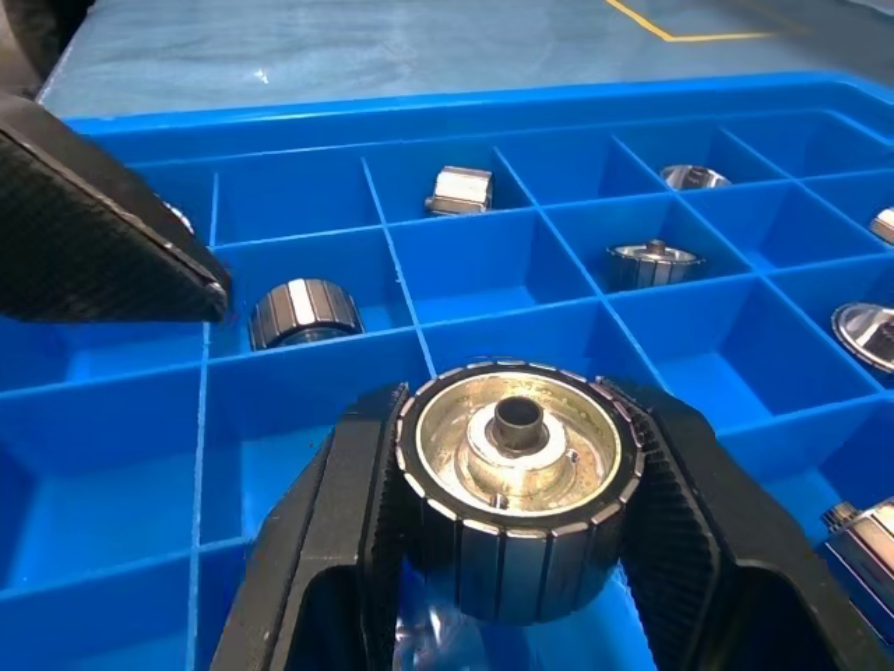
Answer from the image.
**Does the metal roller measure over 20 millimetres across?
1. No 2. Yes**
2.

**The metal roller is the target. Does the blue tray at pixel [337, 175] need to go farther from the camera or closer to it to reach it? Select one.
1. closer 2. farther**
1.

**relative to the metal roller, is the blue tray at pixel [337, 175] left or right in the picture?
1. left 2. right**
1.

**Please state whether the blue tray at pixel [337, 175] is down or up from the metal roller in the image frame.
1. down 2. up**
2.

